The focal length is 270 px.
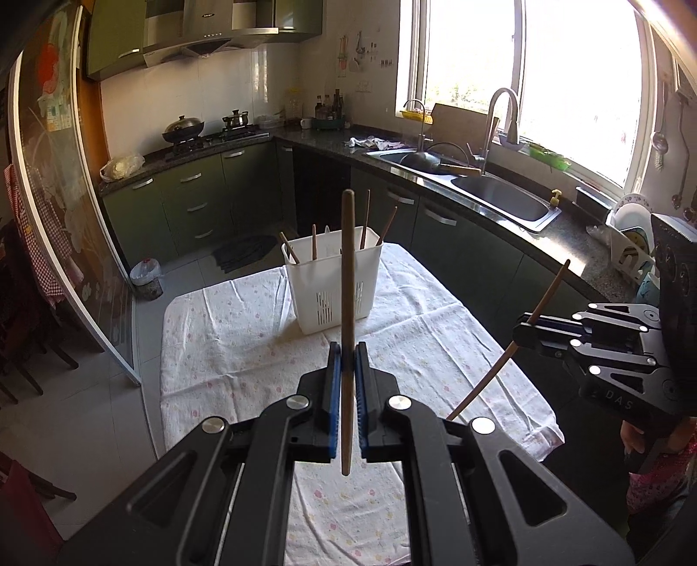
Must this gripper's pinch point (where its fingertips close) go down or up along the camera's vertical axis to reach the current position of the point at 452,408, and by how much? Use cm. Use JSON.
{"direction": "down", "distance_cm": 15.0}

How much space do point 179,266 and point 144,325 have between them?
58.3 cm

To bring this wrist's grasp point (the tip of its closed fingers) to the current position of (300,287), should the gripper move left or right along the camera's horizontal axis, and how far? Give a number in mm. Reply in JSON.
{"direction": "left", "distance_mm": 64}

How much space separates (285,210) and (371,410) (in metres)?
2.032

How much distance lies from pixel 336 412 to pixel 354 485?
0.285 meters

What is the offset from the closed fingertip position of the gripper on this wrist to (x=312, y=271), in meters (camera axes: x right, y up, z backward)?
(-0.046, 0.053, -0.238)

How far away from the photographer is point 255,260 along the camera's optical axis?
179.6 cm

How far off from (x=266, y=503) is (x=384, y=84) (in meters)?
1.866

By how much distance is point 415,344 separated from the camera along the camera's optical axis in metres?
0.447

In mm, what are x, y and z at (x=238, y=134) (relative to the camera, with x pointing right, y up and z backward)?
(-784, 1098, -1620)

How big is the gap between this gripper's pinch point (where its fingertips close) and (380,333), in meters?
0.342

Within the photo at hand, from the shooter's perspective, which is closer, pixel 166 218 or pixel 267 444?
pixel 267 444

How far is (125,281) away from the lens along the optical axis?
4.450 feet

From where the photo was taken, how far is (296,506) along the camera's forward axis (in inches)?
9.58

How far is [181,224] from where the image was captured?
1566mm

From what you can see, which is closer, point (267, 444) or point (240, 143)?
point (267, 444)

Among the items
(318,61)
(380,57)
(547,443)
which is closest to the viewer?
(547,443)

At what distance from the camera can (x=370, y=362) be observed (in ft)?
1.362

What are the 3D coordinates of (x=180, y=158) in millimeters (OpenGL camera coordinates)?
(-1046, 801, -1321)

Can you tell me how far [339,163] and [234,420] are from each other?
1.133 metres

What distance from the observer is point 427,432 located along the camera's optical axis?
64mm

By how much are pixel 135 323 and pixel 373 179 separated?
1608mm

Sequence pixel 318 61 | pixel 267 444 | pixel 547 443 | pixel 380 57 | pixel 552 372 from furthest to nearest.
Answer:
pixel 318 61, pixel 380 57, pixel 552 372, pixel 547 443, pixel 267 444

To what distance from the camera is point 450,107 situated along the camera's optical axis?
110.5 cm

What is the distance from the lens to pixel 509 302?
69.9 centimetres

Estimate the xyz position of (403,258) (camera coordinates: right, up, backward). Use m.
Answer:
(0.139, 0.065, -0.639)

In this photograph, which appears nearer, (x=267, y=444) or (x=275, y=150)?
(x=267, y=444)
